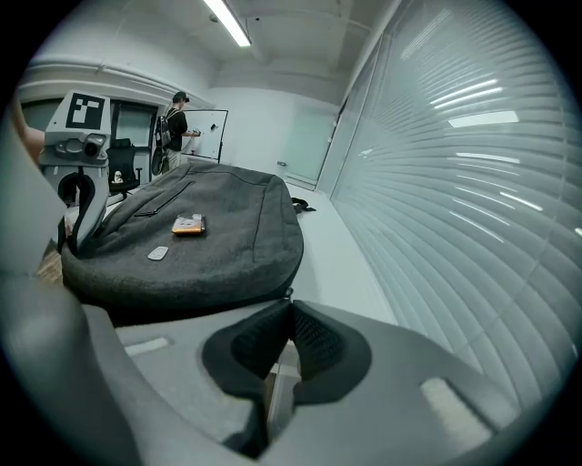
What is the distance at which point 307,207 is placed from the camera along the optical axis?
1.742ft

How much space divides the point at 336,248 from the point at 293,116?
3.200m

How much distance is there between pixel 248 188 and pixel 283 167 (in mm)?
2831

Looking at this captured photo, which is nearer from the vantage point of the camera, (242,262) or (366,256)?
(242,262)

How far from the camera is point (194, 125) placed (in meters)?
1.977

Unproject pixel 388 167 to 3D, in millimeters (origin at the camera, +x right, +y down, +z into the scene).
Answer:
(303, -197, 352)

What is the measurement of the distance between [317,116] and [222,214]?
321.0 centimetres

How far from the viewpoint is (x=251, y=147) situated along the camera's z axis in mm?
2741

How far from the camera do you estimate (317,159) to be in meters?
2.677

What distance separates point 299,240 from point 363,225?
13.98 inches

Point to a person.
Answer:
(177, 119)

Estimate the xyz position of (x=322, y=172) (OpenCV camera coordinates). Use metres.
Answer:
(0.667, -1.257, 2.760)

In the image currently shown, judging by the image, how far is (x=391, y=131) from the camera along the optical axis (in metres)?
0.356

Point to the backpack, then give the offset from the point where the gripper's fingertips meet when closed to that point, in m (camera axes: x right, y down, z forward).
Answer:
(200, 238), offset (-0.108, -0.045, 0.050)

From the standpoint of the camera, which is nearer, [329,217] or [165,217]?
[165,217]

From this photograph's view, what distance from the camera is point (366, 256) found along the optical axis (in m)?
0.364

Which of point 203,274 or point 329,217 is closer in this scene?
point 203,274

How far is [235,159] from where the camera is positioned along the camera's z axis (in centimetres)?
287.9

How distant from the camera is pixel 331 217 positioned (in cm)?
52.9
